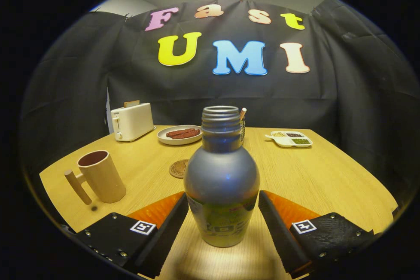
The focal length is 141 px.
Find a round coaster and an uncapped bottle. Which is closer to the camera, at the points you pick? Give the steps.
Round coaster: pixel (177, 169), depth ≈ 30.9 cm
Uncapped bottle: pixel (222, 180), depth ≈ 8.8 cm
Comparison: 8.8 < 30.9
Answer: uncapped bottle
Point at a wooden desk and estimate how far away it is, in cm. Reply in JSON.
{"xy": [325, 180], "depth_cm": 24.0}
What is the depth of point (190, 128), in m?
0.609
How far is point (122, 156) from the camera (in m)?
0.373
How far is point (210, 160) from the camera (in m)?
0.095
